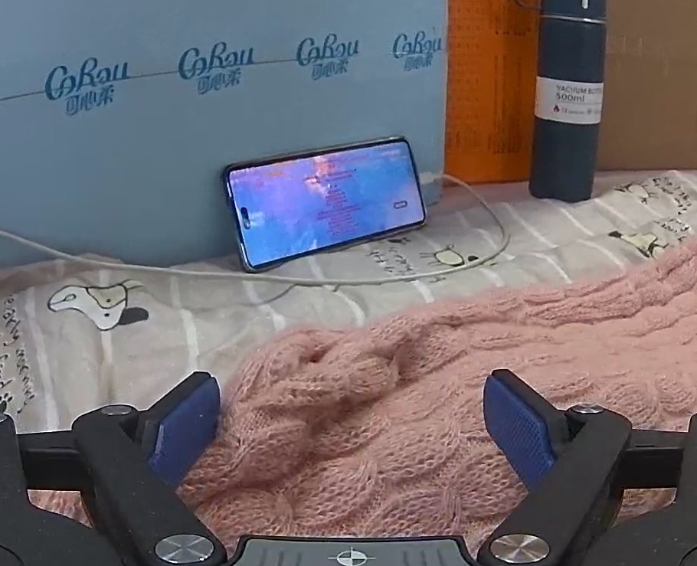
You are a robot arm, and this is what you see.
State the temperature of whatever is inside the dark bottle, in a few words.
Can't tell from the photo.
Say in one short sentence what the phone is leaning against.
The phone is leaning against a light blue box.
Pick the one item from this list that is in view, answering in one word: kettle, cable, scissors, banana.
Cable
From the camera, how far is the point @ (61, 328) (millimeters)?
264 mm
